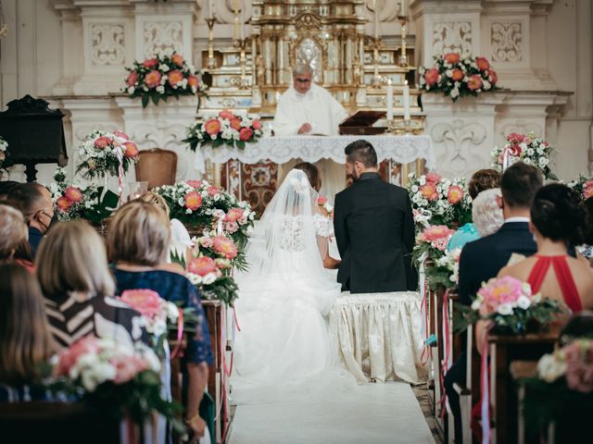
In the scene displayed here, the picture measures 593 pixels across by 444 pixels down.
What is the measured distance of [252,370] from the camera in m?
7.32

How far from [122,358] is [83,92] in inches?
400

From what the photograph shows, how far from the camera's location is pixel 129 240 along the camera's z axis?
453cm

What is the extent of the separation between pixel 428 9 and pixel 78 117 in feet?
15.3

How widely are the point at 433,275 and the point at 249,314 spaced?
2.01m

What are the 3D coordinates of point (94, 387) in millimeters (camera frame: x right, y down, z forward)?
(-652, 532, 3332)

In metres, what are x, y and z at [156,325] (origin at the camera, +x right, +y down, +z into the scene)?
(-0.56, 0.41, 4.10)

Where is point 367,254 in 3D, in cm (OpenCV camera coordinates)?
(52, 24, 759)

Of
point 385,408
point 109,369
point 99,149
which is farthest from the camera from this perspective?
point 99,149

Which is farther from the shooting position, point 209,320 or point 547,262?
point 209,320

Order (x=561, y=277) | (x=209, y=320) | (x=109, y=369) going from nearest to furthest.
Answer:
1. (x=109, y=369)
2. (x=561, y=277)
3. (x=209, y=320)

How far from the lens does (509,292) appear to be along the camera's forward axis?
13.5 ft

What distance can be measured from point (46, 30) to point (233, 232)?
6.48 metres

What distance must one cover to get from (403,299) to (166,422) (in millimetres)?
3398

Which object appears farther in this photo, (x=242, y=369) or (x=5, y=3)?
(x=5, y=3)

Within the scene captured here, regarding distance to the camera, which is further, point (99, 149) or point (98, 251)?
point (99, 149)

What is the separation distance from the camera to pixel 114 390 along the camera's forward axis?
3.38m

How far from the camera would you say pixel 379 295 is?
7.48 metres

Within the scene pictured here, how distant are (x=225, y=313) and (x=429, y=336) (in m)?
1.46

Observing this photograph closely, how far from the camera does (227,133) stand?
1055cm

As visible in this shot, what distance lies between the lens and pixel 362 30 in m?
13.1

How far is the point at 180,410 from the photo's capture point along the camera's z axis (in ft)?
11.5

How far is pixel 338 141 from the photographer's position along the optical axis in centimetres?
1083
